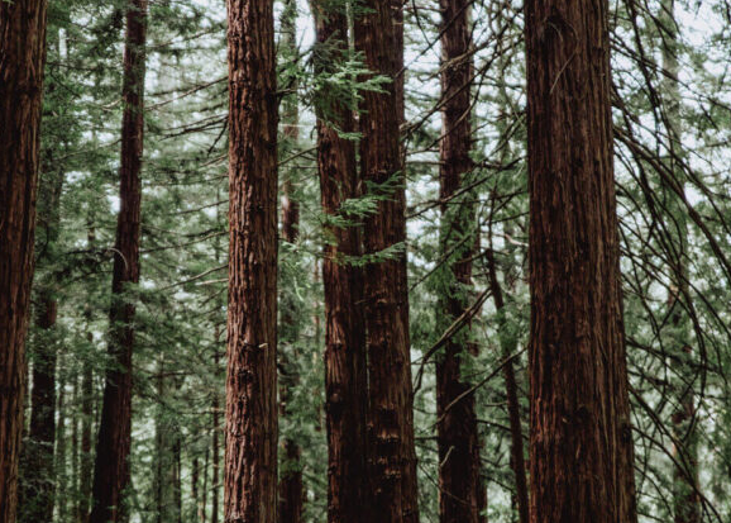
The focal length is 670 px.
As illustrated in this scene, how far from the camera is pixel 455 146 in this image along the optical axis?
29.9 feet

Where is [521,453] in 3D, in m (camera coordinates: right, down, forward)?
(1.24, 1.52, 5.34)

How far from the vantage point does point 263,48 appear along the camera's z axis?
15.3ft

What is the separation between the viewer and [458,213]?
6526 mm

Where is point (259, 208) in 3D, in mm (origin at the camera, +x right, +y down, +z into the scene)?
(-715, -361, 4526)

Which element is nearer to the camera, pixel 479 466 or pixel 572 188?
pixel 572 188

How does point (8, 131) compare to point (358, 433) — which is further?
point (358, 433)

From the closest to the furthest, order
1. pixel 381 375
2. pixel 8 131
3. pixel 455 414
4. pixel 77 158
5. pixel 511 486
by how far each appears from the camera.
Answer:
1. pixel 8 131
2. pixel 381 375
3. pixel 455 414
4. pixel 511 486
5. pixel 77 158

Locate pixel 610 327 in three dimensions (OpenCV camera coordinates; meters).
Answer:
(1.28, 0.34, 3.51)

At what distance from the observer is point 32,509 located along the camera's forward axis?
979 cm

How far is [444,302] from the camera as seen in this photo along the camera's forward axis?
7303 mm

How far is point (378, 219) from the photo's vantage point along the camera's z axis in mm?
6128

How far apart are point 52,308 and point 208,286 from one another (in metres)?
3.68

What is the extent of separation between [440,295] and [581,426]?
3.79m

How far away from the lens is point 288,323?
1271 centimetres

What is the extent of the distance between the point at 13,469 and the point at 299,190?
524cm

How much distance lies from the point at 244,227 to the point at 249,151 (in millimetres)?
525

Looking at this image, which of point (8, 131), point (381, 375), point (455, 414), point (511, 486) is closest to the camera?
point (8, 131)

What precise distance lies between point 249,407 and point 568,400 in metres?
2.02

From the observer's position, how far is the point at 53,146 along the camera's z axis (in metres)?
10.4

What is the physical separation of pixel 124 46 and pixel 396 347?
29.2 ft

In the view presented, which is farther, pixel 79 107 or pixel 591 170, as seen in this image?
pixel 79 107

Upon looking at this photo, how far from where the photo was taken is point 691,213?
420 centimetres
